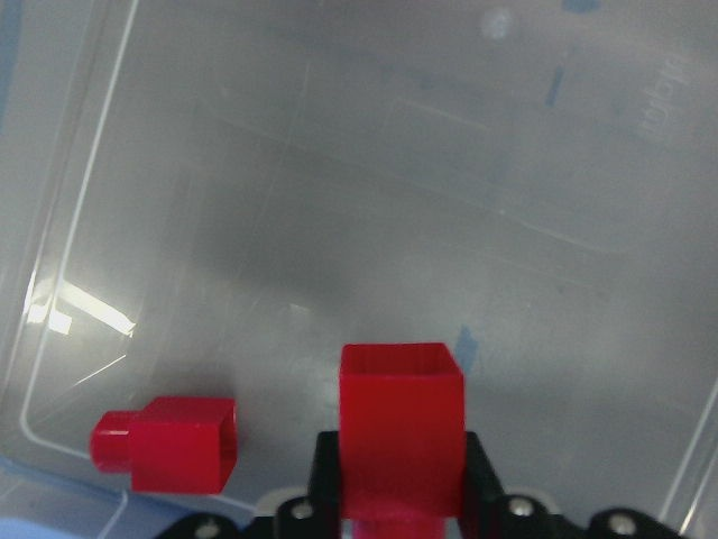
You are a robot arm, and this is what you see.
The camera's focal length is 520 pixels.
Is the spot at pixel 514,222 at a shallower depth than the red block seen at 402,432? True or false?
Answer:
false
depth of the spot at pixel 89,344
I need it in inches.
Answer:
9.6 inches
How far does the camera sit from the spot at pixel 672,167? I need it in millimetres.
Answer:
238 millimetres
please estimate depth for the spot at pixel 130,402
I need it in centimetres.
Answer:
24.8 centimetres
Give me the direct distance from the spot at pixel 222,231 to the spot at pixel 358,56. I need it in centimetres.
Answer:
10.0 centimetres
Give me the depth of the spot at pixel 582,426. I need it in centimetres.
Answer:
25.1 centimetres
